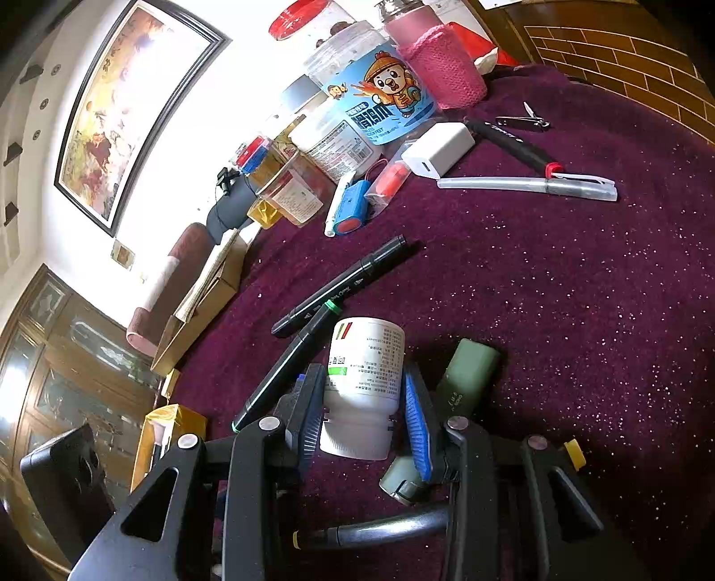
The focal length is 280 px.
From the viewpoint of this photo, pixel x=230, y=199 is 138.7 cm away.
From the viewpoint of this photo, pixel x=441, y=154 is 19.7 cm away.
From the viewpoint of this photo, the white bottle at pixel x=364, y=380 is 10.1 cm away.
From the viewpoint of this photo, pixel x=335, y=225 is 26.0 cm away.
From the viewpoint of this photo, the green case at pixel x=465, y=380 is 10.5 cm away.
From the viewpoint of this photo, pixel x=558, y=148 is 13.6 cm away.
